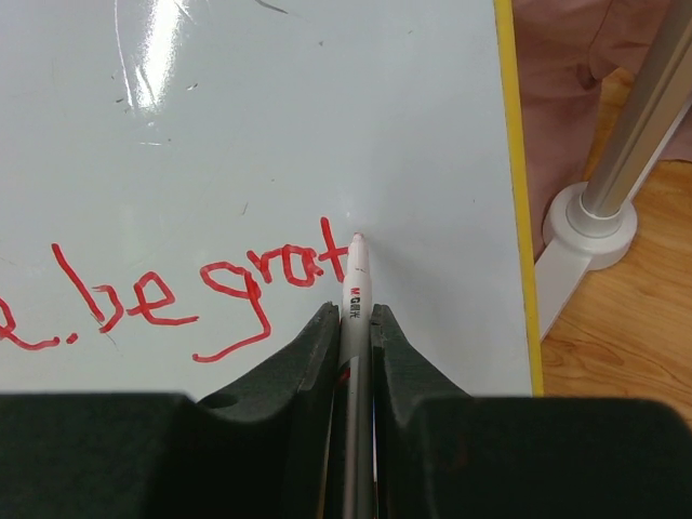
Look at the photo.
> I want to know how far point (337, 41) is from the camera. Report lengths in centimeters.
From the lens, point (337, 41) is about 16.2 cm away.
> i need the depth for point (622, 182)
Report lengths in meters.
The distance from the camera to point (622, 182) is 0.248 m.
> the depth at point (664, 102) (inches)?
Point (664, 102) appears at a camera distance of 7.5 in.
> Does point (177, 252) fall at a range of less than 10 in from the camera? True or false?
True
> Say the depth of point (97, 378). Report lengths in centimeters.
Along the camera's viewing axis, point (97, 378) is 22.7 cm out.
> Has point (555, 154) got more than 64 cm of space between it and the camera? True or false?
False
